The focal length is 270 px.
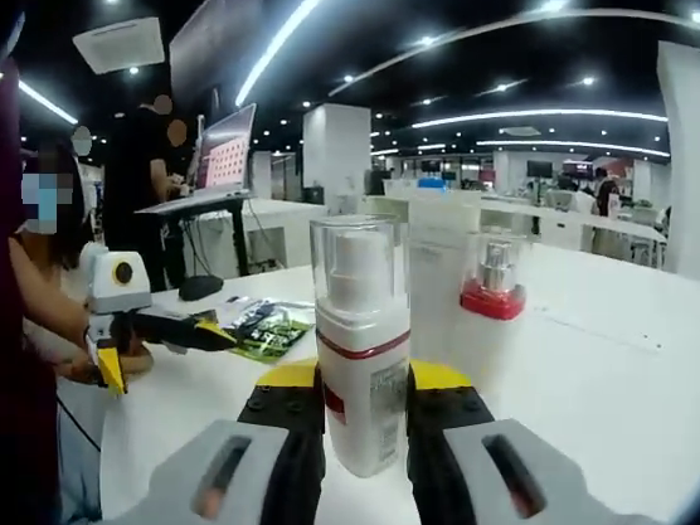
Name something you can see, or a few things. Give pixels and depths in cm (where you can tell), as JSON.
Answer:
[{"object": "sachet", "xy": [267, 316], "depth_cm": 38.3}, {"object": "white table", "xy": [612, 366]}, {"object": "clear cap", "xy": [360, 263]}]

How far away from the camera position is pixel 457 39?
7.124 ft

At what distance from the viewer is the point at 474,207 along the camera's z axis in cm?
15.3

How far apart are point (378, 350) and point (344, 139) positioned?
16.864ft

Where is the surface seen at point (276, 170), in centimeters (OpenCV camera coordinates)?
(-167.9, -204.5, 558.7)

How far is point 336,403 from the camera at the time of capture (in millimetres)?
91

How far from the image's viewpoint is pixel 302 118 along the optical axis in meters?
5.065

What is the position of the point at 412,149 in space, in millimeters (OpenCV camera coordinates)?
(1261, -2315, 4994)

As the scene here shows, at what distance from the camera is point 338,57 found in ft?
9.465

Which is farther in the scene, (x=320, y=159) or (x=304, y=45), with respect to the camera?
(x=320, y=159)

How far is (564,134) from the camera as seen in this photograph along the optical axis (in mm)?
3630

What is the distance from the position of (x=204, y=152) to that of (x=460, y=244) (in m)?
0.906

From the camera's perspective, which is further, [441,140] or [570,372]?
[441,140]

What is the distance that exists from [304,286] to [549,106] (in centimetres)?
515.9

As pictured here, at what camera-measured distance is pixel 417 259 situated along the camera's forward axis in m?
0.187

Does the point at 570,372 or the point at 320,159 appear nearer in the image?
the point at 570,372

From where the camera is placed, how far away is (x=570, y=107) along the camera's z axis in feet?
9.150

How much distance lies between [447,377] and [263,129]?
20.699 feet
